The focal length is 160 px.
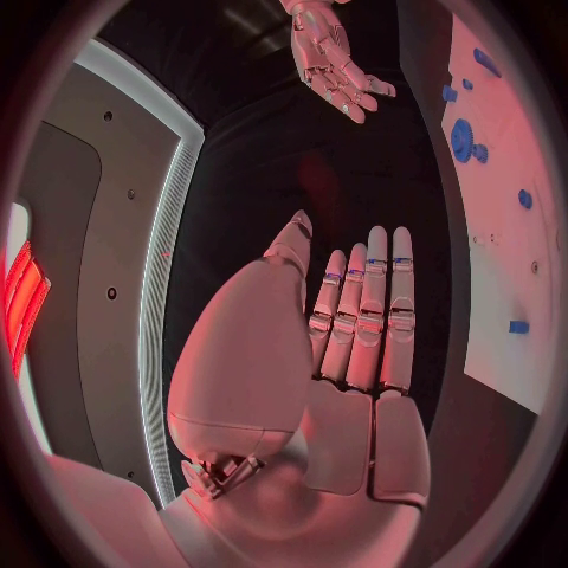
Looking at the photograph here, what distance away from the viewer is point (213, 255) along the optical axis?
97.1 centimetres

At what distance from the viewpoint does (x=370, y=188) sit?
1.944ft

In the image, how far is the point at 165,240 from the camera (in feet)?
3.78

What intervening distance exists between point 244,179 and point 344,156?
0.61m

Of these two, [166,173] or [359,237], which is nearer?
[359,237]

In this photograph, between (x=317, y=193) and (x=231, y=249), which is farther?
(x=231, y=249)

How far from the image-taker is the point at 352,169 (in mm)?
632

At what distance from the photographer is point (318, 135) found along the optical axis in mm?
708

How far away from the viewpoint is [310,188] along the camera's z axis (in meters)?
0.71

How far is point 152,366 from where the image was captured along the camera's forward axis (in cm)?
100.8

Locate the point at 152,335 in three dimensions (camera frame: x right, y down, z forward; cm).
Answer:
(-114.2, 35.0, 106.3)

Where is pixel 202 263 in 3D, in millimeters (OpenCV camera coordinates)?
(-571, -115, 1015)

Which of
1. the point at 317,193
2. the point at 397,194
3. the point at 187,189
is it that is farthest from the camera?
the point at 187,189

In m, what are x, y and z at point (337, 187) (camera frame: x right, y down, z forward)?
(0.232, -0.349, 0.656)

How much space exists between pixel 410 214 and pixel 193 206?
4.850ft

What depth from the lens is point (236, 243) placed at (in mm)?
890

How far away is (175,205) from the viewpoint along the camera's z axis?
1.20 metres

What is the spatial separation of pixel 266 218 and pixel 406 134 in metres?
0.80

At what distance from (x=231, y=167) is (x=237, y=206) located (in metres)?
0.30

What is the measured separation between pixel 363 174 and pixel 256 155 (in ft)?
2.16

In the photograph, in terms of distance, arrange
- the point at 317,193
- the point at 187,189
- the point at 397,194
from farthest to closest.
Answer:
the point at 187,189 → the point at 317,193 → the point at 397,194

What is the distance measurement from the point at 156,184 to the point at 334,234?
147.3 centimetres

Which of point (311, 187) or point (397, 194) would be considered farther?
point (311, 187)
